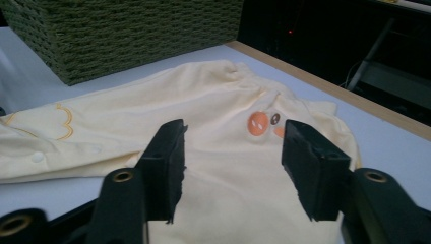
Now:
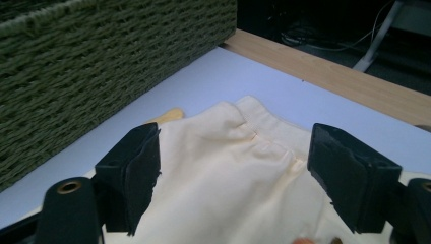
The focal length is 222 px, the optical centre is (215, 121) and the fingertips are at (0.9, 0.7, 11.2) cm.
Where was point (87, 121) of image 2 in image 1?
[137, 59]
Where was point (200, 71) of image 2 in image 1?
[210, 53]
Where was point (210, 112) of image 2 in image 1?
[217, 61]
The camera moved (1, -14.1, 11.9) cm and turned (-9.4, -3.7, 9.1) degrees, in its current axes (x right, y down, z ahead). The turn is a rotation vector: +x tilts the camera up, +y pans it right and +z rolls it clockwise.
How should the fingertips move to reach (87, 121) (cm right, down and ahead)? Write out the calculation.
Match in image 1: (137, 59)
Lens distortion: small
With the camera's turn undone = (137, 59) rotated by (9.4, 3.7, -9.1) degrees = (137, 32)
Parallax in y = 32 - 121 = -89 px
Pixels from centre = 32 - 121 = -89 px
Depth = (focal length * move down - pixels from centre * move ahead) / parallax = (222 * (-14.1) - (-89) * 11.9) / (-89) = (-3130.2 - (-1059.1)) / (-89) = -2071.1 / (-89) = 23.3 cm
Right of the camera = (x - centre x) * depth / focal length = (87 - 215) * 23.3 / 222 = -13.4 cm
Down from the camera = (y - centre y) * depth / focal length = (121 - 121) * 23.3 / 222 = 0.0 cm
Offset = (right, down, depth) - fingertips = (-13.4, 0.0, 23.3) - (0.9, 0.7, 11.2) = (-14.3, -0.7, 12.1) cm
Would closing now pinch that exact spot? no
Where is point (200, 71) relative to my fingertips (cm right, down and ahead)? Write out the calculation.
Match in image 1: (210, 53)
Lens distortion: small
With the camera's turn undone = (210, 53) rotated by (9.4, 3.7, -9.1) degrees = (210, 12)
Parallax in y = 12 - 71 = -59 px
Pixels from centre = 12 - 121 = -109 px
Depth = (focal length * move down - pixels from centre * move ahead) / parallax = (222 * (-14.1) - (-109) * 11.9) / (-59) = (-3130.2 - (-1297.1)) / (-59) = -1833.1 / (-59) = 31.1 cm
Right of the camera = (x - centre x) * depth / focal length = (200 - 215) * 31.1 / 222 = -2.1 cm
Down from the camera = (y - centre y) * depth / focal length = (71 - 121) * 31.1 / 222 = -7.0 cm
Offset = (right, down, depth) - fingertips = (-2.1, -7.0, 31.1) - (0.9, 0.7, 11.2) = (-3.0, -7.7, 19.9) cm
Would closing now pinch that exact spot? no
